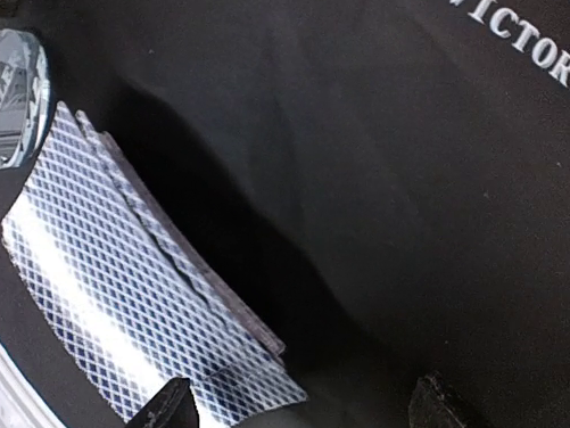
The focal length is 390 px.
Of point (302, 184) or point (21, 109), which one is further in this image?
point (21, 109)

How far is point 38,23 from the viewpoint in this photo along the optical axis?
0.122 m

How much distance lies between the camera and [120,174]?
90mm

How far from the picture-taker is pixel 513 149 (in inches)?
2.90

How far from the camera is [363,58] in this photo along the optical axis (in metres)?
0.082

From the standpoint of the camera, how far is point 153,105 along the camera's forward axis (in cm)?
10.5

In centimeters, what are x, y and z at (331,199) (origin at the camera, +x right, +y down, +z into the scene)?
(1.1, -0.3, 9.1)

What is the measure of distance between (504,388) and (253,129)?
9.4 centimetres

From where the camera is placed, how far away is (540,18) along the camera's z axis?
0.213ft

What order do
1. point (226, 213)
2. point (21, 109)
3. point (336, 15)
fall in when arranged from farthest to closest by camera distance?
point (21, 109) > point (226, 213) > point (336, 15)

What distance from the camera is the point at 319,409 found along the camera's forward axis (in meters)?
0.104

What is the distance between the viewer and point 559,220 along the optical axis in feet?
0.236

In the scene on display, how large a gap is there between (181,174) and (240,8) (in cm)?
4.8

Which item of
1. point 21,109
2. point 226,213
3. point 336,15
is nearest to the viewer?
point 336,15

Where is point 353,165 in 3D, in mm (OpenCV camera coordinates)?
(16, -11, 88)

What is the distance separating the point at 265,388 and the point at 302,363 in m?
0.017

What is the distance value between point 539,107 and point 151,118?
10.1cm

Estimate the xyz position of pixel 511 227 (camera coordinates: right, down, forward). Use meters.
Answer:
(0.050, 0.003, 0.077)

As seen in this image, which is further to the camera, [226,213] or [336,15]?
[226,213]

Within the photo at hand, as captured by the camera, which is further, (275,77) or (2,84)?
(2,84)

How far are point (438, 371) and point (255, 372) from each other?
0.046 meters

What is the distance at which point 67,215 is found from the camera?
10.1 centimetres
